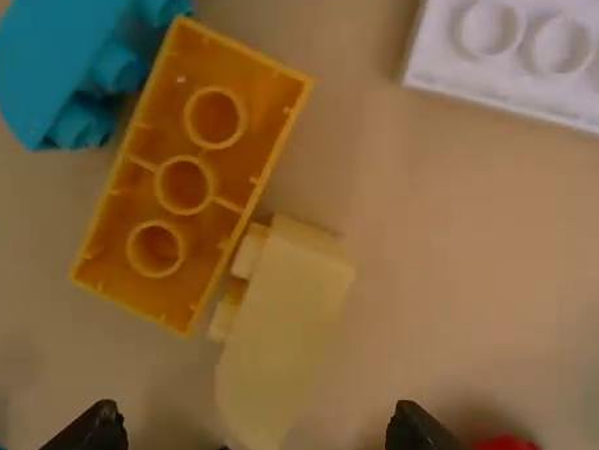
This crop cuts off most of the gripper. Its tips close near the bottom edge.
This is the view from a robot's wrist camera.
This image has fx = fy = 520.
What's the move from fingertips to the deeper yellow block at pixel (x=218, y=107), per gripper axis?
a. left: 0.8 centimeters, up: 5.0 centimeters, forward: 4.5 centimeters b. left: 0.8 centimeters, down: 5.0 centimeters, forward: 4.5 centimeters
a. left: 0.8 centimeters, up: 5.0 centimeters, forward: 4.5 centimeters
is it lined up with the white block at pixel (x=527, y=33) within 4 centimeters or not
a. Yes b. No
b. No
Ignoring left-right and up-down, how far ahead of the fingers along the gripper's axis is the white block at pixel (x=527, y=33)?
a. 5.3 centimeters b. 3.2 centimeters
a. 5.3 centimeters
